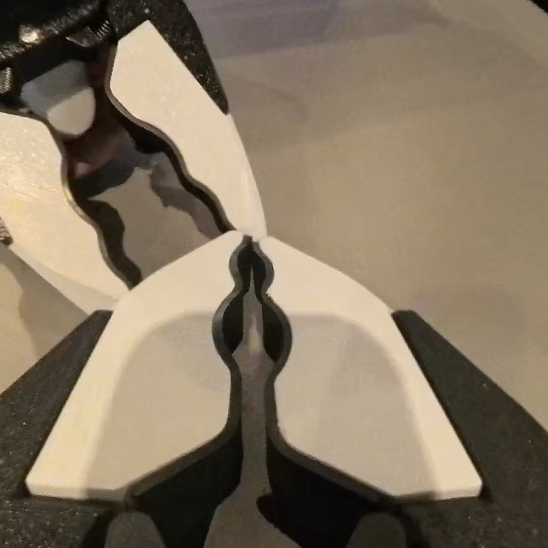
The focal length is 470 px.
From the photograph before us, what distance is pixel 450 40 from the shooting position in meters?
0.357

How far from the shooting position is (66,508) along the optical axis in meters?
0.060

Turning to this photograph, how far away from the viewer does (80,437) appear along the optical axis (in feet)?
0.224

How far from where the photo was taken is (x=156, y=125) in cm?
15.8

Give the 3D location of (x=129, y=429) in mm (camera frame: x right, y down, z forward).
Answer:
(-22, 23, 70)

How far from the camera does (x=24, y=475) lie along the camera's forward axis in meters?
0.063

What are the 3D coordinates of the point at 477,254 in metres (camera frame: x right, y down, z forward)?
(0.102, -0.009, 0.241)

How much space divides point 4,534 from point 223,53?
1.034 feet

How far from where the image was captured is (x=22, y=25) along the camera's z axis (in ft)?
0.473

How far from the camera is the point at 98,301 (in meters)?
0.154

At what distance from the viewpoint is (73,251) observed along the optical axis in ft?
0.492

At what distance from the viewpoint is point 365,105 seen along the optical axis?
11.83 inches

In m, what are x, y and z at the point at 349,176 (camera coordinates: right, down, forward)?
(0.041, -0.053, 0.261)
